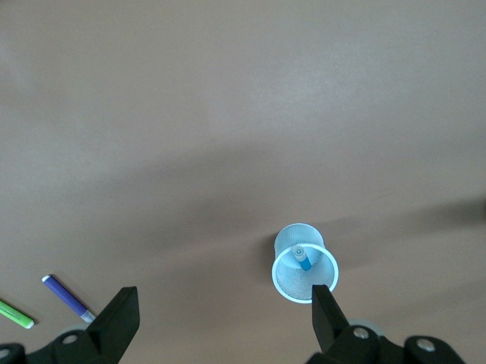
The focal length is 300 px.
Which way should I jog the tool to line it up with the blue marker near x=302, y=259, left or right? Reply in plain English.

For the blue marker near x=302, y=259, it's right.

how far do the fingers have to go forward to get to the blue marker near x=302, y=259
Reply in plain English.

306 millimetres ahead.

